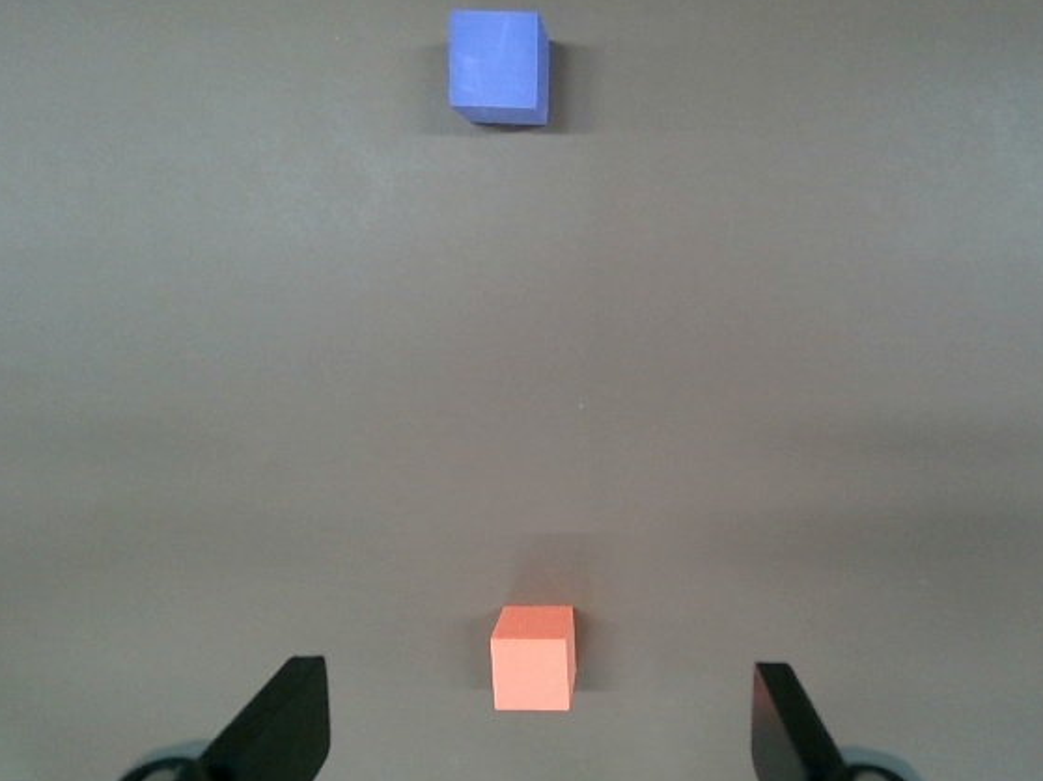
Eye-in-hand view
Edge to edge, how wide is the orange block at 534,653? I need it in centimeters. 6.5 centimeters
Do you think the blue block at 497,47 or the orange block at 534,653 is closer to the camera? The blue block
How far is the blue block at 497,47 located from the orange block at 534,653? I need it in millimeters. 442 millimeters
